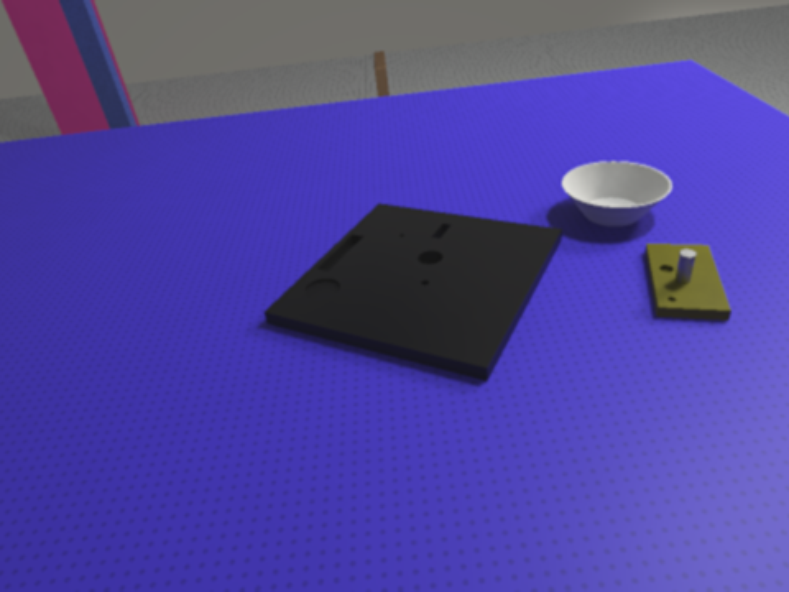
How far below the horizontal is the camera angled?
Around 35 deg
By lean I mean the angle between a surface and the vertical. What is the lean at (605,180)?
Around 36 deg
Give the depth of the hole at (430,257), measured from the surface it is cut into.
Around 1 cm
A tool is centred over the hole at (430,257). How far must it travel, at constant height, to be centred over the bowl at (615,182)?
Around 21 cm
